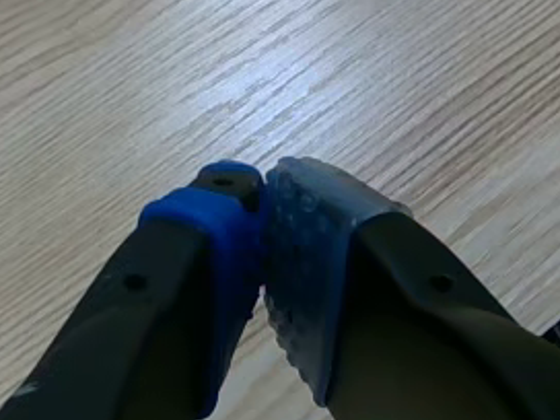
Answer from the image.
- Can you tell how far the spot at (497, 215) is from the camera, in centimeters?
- About 19.1 cm.
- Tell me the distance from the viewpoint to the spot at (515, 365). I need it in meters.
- About 0.087 m.
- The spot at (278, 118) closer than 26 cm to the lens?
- Yes.
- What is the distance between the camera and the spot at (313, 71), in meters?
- About 0.205 m.
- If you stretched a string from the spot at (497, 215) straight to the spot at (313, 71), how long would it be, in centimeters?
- About 5.6 cm.
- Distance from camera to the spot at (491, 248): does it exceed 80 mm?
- Yes.
